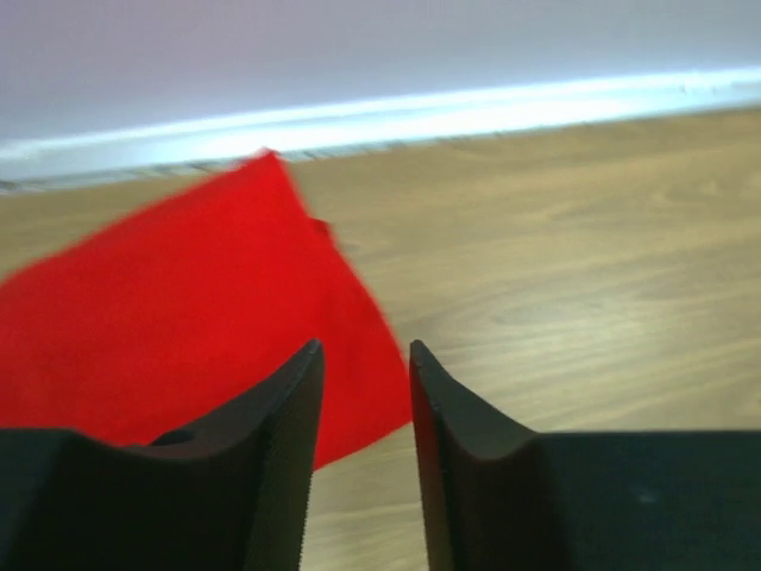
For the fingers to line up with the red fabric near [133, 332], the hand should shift 164 millimeters to the left.
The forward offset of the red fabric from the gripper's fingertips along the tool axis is 100 millimeters.
